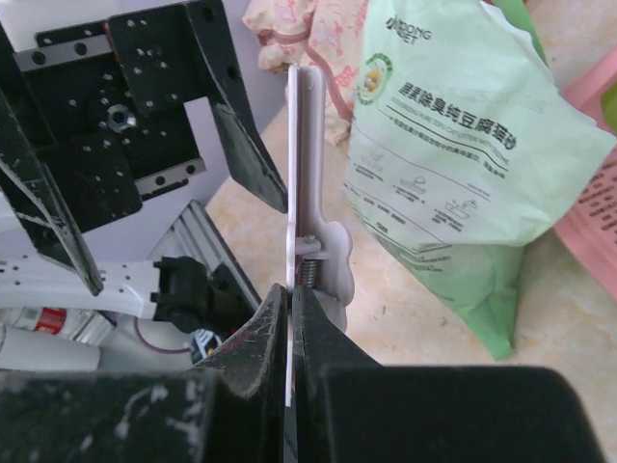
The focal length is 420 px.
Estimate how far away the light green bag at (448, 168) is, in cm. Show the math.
True size ~ 19.1 cm
Edges: (378, 239), (547, 70)
Size in pixels = sqrt((547 - 378)**2 + (239 - 70)**2) = 239 px
Depth = focal length * true size / size in pixels = 420 * 19.1 / 239 = 33.6 cm
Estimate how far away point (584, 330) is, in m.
0.36
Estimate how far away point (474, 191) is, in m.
0.34
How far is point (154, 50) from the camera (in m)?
0.22
